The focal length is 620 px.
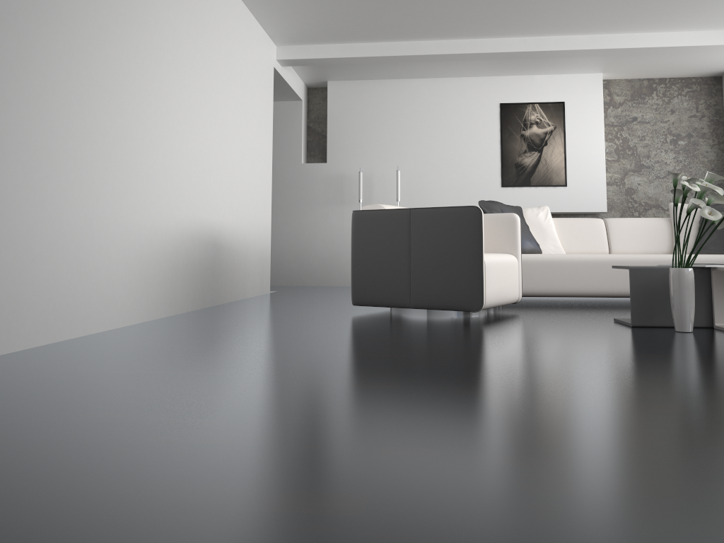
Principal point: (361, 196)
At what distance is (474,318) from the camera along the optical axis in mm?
3675

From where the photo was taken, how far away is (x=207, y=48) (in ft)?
14.5

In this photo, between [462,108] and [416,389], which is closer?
[416,389]

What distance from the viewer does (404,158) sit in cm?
746

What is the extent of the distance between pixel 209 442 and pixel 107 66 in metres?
2.35

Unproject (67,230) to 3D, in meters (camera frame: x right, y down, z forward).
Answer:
(-1.29, 0.15, 2.72)

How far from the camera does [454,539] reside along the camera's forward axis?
0.81 m

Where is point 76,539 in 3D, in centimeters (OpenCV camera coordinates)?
(-37, 45, 81)

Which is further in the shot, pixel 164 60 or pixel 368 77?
pixel 368 77

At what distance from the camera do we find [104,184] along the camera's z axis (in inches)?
119

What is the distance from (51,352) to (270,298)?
3.05 m

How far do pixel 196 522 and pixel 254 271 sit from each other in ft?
15.6

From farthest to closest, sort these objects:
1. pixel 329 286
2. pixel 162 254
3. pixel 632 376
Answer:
1. pixel 329 286
2. pixel 162 254
3. pixel 632 376

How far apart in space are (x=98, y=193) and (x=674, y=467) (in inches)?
104

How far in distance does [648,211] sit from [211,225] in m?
5.32

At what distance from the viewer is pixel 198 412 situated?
1.47 m

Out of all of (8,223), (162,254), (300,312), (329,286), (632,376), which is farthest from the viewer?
(329,286)

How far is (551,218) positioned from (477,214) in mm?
2065

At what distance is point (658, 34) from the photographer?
19.5ft

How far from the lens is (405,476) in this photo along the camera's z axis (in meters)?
1.04

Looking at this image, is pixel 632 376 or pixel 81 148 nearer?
pixel 632 376

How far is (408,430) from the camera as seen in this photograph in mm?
1324

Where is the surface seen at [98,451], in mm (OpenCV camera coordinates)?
(-497, 481, 1175)
